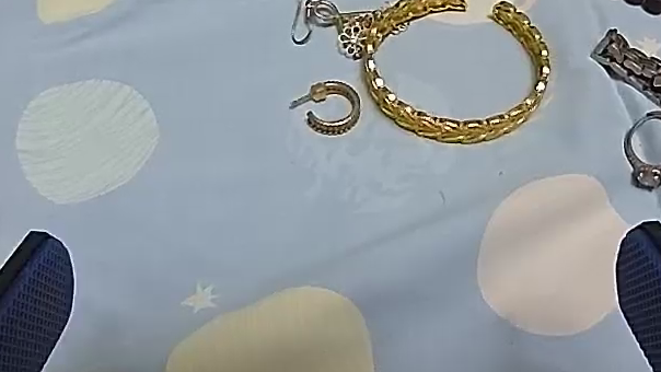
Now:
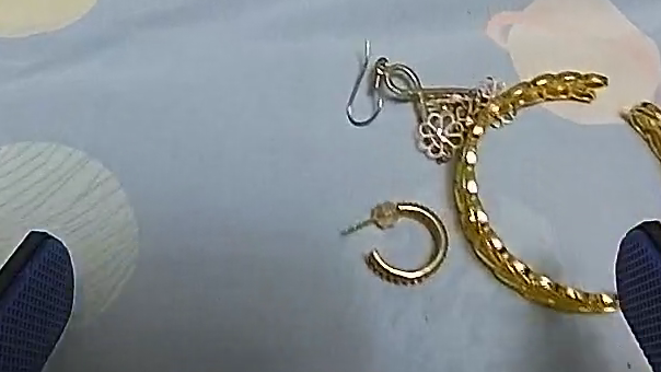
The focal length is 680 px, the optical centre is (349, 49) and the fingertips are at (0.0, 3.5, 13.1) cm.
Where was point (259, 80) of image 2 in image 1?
[232, 24]
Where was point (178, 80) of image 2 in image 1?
[178, 31]
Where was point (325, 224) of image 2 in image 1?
[279, 103]
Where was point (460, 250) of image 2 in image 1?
[371, 109]
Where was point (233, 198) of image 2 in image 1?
[218, 95]
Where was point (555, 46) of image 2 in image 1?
out of view
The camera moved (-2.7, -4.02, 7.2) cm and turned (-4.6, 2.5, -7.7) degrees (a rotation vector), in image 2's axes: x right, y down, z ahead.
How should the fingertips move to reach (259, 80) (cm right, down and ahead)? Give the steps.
Match in image 1: (232, 24)
Lens distortion: small
Without the rotation = (232, 24) rotated by (4.6, -2.5, 7.7) degrees = (209, -49)
Disparity in y = -49 − 80 = -129 px
Pixels from centre = -49 − 49 = -98 px
Depth = (focal length × move down − pixels from centre × move ahead) / disparity = (680 × (-4.02) − (-98) × 7.2) / (-129) = (-2733.6 − (-705.6)) / (-129) = -2028 / (-129) = 15.7 cm
Right of the camera = (x − centre x) × depth / focal length = (259 − 349) × 15.7 / 680 = -2.1 cm
Down from the camera = (y − centre y) × depth / focal length = (80 − 49) × 15.7 / 680 = 0.7 cm
From the fingertips = (right, down, depth) − fingertips = (-2.1, 0.7, 15.7) − (0.0, 3.5, 13.1) = (-2.1, -2.8, 2.6) cm
Between the fingers? no
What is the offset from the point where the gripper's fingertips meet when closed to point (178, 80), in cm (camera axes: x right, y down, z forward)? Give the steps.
Match in image 1: (178, 31)
Lens distortion: small
Without the rotation = (178, 31) rotated by (4.6, -2.5, 7.7) degrees = (153, -50)
Disparity in y = -50 − 80 = -130 px
Pixels from centre = -50 − 49 = -99 px
Depth = (focal length × move down − pixels from centre × move ahead) / disparity = (680 × (-4.02) − (-99) × 7.2) / (-130) = (-2733.6 − (-712.8)) / (-130) = -2020.8 / (-130) = 15.5 cm
Right of the camera = (x − centre x) × depth / focal length = (178 − 349) × 15.5 / 680 = -3.9 cm
Down from the camera = (y − centre y) × depth / focal length = (80 − 49) × 15.5 / 680 = 0.7 cm
From the fingertips = (right, down, depth) − fingertips = (-3.9, 0.7, 15.5) − (0.0, 3.5, 13.1) = (-3.9, -2.8, 2.4) cm
Between the fingers? no
